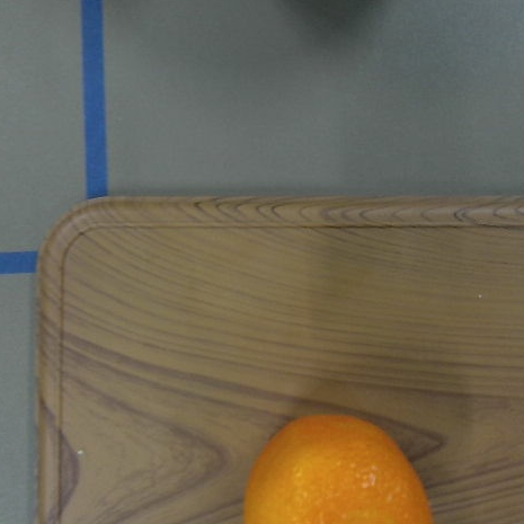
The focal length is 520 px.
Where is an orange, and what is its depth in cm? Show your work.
Pixel: (331, 468)
Endpoints: (252, 469), (414, 469)
Apparent span = 414 - 252 = 162 px
Real span ≈ 6.1 cm
Depth = focal length · real span / apparent span = 520 · 6.1 / 162 = 19.6 cm
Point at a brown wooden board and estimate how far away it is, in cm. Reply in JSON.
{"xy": [206, 321], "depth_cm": 23.2}
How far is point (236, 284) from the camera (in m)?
0.233
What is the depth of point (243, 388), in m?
0.232
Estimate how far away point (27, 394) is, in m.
0.242
